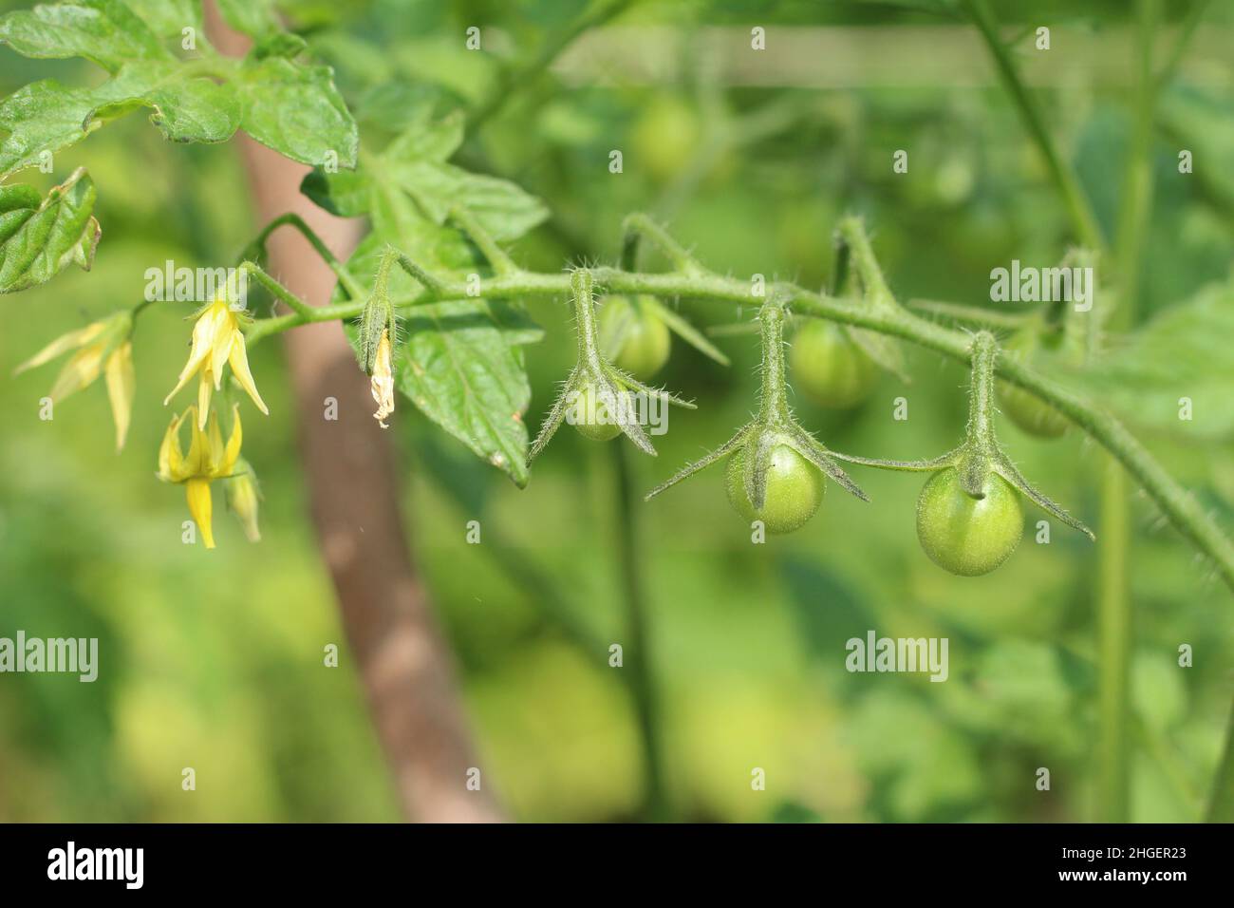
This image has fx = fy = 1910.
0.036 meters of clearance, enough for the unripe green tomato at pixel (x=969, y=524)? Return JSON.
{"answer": true}
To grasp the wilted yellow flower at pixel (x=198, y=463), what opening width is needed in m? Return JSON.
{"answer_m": 0.010}
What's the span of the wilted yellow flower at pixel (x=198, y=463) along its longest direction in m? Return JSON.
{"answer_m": 0.019}
